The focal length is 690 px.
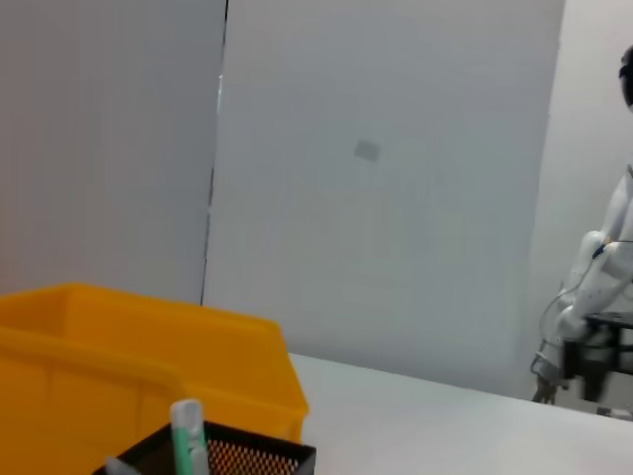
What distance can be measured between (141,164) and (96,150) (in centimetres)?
8.2

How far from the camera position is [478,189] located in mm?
817

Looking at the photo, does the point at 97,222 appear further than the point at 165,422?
Yes

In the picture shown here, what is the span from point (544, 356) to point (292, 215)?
1.33 m

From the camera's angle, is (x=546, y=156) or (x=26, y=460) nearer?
(x=26, y=460)

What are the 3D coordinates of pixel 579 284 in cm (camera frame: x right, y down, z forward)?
(73.6, 13.2, 194.5)

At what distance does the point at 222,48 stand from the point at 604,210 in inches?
79.08

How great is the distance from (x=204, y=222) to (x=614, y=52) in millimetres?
2065

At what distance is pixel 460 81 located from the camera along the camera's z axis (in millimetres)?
810

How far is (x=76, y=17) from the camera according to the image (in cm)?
59.4

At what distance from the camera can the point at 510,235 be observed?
0.81 metres

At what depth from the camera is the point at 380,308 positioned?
33.70 inches

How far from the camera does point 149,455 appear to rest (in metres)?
0.32

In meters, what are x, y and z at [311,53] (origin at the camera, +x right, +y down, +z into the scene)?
(-0.006, -0.225, 0.846)

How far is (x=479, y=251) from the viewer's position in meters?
0.82

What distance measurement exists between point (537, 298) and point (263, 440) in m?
2.40

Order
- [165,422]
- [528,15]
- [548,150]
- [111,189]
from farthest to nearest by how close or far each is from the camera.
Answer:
1. [548,150]
2. [528,15]
3. [111,189]
4. [165,422]

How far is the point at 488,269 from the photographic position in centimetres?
82.2

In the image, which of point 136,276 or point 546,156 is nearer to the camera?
point 136,276

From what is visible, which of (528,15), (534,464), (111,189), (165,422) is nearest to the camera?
(165,422)

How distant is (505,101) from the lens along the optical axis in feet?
2.63

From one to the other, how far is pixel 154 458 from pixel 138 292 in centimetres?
45.7

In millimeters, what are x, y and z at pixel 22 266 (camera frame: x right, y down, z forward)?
(-242, 24, 571)
